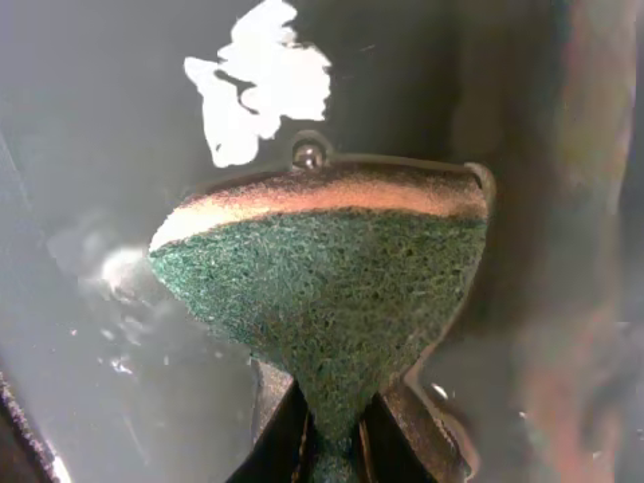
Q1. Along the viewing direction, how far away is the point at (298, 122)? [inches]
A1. Along the camera's viewing axis, the point at (298, 122) is 3.2in out.

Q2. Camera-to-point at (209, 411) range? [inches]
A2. The depth of the point at (209, 411) is 4.6in.

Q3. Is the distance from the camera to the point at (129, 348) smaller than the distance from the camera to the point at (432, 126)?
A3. no

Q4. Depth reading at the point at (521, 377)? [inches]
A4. In camera coordinates, the point at (521, 377) has a depth of 3.9in.

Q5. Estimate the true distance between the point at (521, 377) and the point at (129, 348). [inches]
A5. The actual distance between the point at (521, 377) and the point at (129, 348) is close to 3.7in.

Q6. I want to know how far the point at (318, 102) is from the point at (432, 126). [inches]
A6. From the point at (318, 102) to the point at (432, 126) it is 0.8in.

